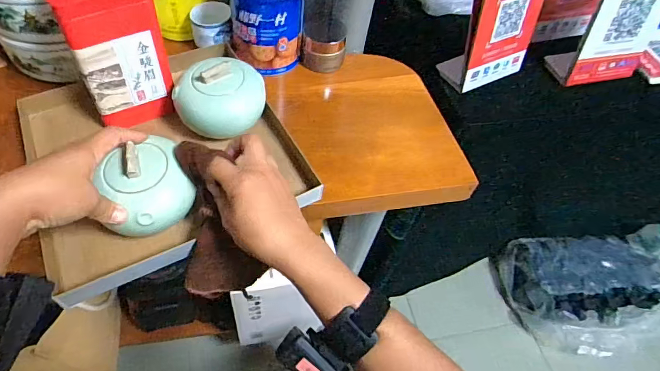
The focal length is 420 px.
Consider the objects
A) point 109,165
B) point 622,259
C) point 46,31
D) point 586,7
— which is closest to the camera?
point 109,165

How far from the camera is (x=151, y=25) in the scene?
1.391ft

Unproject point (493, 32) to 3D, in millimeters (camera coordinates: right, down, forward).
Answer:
(208, -200, 570)

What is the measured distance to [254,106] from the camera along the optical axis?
0.499 m

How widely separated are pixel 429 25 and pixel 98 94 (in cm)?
53.6

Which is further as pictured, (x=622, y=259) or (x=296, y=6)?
(x=622, y=259)

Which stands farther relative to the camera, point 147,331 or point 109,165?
point 147,331

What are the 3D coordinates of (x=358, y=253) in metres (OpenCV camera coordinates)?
(0.046, 0.119, 0.764)

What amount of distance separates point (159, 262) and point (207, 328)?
72.8 cm

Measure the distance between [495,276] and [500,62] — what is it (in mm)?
847

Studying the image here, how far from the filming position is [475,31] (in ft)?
1.813

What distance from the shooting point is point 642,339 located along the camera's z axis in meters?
1.180

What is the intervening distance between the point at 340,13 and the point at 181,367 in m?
0.905

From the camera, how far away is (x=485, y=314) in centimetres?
134.5

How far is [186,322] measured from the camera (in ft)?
3.398

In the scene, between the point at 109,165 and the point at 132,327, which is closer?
the point at 109,165

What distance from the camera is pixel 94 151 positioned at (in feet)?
1.106

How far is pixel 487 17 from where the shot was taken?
0.547 meters

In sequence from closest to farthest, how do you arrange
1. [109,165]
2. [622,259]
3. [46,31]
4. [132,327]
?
[109,165] → [46,31] → [132,327] → [622,259]

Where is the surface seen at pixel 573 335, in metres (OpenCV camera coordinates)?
(0.605, 0.375, 1.170)

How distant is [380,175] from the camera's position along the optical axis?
52.1 centimetres

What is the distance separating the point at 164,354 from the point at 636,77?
1097mm

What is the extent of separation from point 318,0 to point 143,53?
267mm
